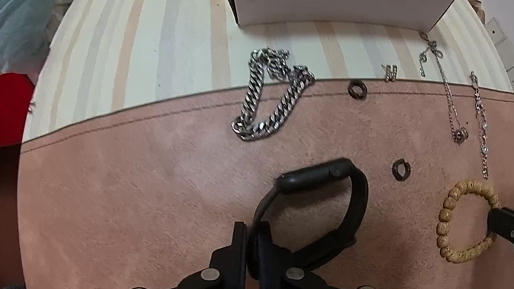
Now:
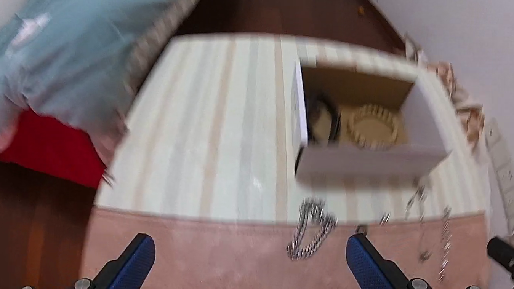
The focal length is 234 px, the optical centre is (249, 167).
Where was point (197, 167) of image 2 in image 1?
[112, 53]
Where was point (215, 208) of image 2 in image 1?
[130, 93]
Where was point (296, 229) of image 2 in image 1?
[246, 92]
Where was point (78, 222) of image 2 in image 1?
hidden
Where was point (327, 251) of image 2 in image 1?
[305, 123]
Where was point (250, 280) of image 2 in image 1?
[182, 186]
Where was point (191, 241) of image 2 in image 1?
[103, 146]
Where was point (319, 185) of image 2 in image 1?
[277, 33]
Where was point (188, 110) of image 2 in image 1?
[108, 4]
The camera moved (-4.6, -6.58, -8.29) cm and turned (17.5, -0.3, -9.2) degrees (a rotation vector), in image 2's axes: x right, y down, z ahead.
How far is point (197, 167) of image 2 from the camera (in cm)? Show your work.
Same point in image 1: (112, 53)
Lens distortion: too large to triangulate
Estimated depth ≈ 27.4 cm
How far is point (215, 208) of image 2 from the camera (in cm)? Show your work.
Same point in image 1: (130, 93)
Lens distortion: too large to triangulate
Estimated depth ≈ 25.0 cm
